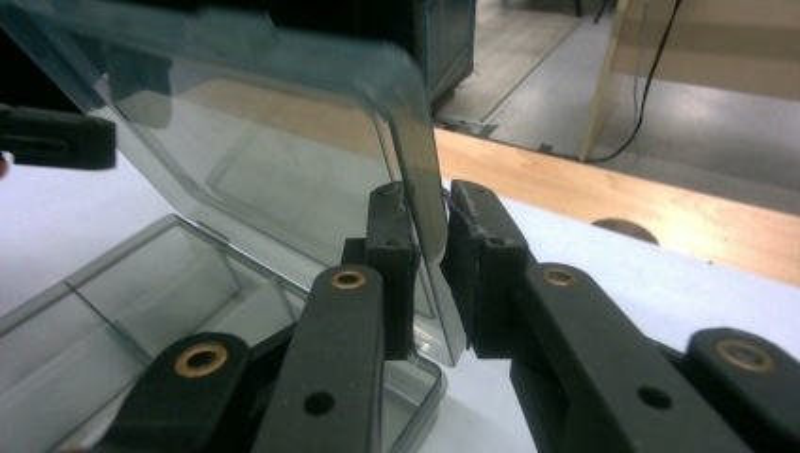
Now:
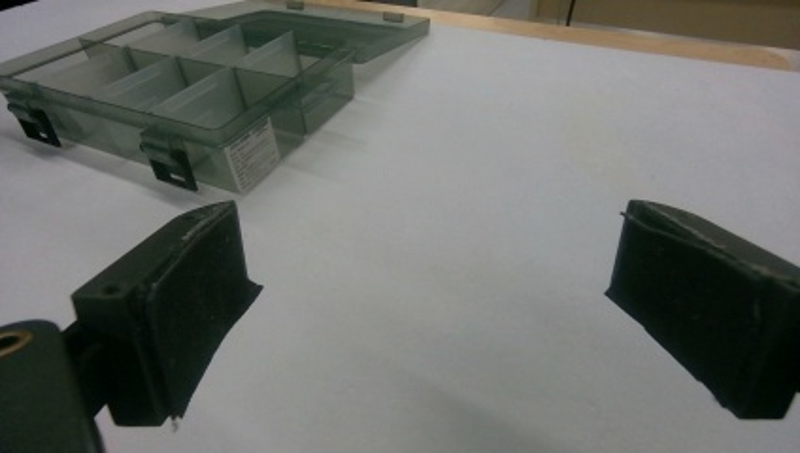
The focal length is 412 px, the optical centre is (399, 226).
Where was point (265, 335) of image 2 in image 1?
out of view
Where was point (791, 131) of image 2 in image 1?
out of view
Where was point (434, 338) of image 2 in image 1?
out of view
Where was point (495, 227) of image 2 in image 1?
out of view
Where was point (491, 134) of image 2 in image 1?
out of view
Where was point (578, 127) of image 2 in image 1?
out of view
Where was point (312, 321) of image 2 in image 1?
out of view
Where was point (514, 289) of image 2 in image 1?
out of view
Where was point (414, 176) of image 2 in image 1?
out of view
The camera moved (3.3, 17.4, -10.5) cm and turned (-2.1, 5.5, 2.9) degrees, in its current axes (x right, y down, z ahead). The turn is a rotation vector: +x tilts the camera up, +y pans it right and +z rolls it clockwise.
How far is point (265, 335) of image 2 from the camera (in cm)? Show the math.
Same point in image 1: out of view, so can't triangulate
Depth by eye ~ 16.4 cm
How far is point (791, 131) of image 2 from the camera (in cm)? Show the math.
Same point in image 1: out of view, so can't triangulate
Depth by eye ~ 24.6 cm
